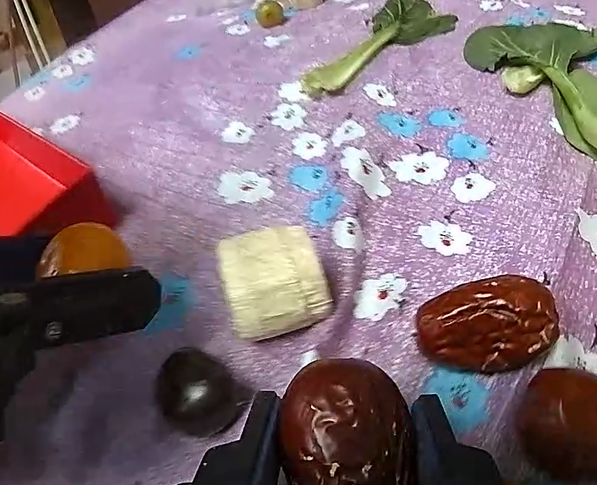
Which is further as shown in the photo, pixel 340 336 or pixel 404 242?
pixel 404 242

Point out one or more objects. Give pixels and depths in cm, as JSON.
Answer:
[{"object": "date", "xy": [350, 461], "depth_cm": 9.4}]

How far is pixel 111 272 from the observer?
0.416 ft

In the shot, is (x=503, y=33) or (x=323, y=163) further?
(x=503, y=33)

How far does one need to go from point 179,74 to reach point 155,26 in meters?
0.150

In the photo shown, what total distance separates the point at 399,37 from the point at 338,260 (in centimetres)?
20.2

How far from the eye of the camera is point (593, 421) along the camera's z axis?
99 millimetres

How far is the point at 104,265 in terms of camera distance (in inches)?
5.68

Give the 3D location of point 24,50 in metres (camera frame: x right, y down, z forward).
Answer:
(-1.327, -0.936, 1.923)

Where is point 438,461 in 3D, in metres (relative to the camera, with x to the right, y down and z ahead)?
(0.027, 0.043, 0.086)

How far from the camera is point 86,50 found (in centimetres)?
40.8

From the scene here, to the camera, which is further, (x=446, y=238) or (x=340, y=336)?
(x=446, y=238)

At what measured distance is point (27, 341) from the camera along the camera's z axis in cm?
9.3

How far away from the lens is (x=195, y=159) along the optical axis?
0.245 meters

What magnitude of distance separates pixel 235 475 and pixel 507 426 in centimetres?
8.6

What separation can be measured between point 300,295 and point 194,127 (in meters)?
0.160

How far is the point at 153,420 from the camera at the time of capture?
14.8cm

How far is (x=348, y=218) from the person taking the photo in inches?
7.49
